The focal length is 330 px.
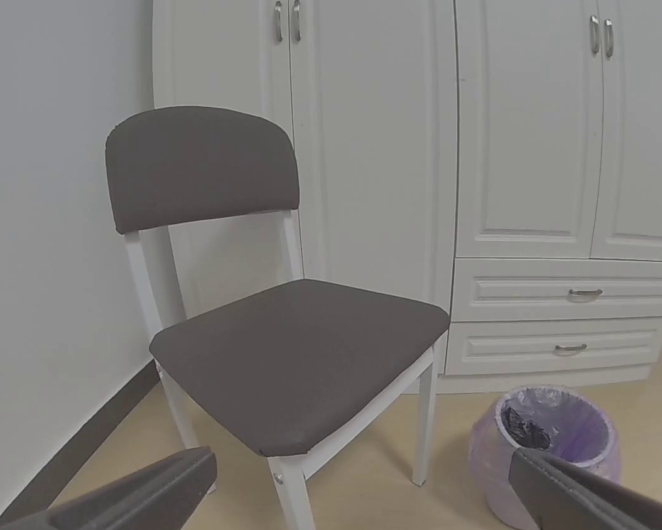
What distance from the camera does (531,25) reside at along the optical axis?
0.614 metres

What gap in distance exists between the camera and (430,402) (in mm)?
562

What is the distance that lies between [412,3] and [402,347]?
0.783 metres

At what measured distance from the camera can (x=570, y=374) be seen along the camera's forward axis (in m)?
0.849

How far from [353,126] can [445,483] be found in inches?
34.29

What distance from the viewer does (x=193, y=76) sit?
0.778 meters

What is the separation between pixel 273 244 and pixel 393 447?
62.0cm

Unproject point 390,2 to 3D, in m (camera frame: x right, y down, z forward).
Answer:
(0.130, -0.635, 0.659)

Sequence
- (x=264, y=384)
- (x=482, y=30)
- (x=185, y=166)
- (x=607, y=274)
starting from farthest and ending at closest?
(x=607, y=274) → (x=482, y=30) → (x=185, y=166) → (x=264, y=384)

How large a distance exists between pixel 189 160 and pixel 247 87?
0.356m

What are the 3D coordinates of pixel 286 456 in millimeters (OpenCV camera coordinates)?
(-47, 190, 292)

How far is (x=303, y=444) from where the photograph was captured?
10.83 inches

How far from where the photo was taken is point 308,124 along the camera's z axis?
0.775 m

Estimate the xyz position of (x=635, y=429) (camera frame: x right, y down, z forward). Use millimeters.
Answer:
(872, 459, 623)

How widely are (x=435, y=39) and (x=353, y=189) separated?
420mm

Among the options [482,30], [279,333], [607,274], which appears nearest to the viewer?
[279,333]

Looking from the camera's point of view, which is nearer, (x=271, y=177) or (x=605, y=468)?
(x=605, y=468)

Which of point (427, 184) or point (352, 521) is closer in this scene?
point (352, 521)

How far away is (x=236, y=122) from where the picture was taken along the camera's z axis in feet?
1.978

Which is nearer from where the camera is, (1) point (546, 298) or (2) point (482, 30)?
(2) point (482, 30)

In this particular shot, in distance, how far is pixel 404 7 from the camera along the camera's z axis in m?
0.659

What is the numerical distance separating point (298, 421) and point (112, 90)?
1.110m

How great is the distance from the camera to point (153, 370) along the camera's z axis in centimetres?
106.8
